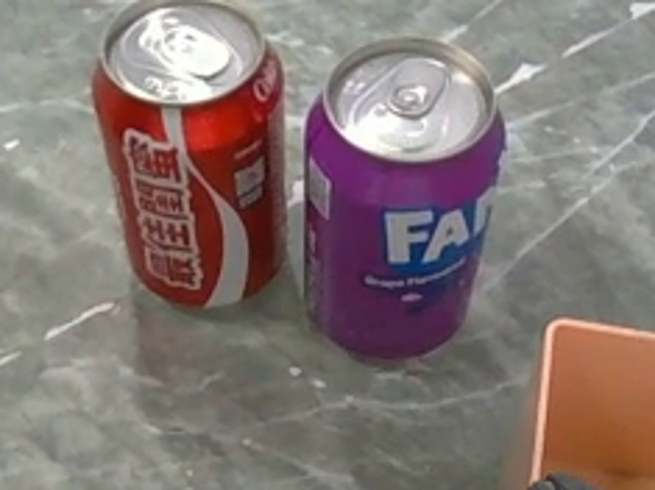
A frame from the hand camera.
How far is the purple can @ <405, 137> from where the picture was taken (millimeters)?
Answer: 338 millimeters
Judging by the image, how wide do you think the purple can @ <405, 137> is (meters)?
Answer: 0.059 meters
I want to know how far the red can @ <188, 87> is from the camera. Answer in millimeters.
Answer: 348 millimeters
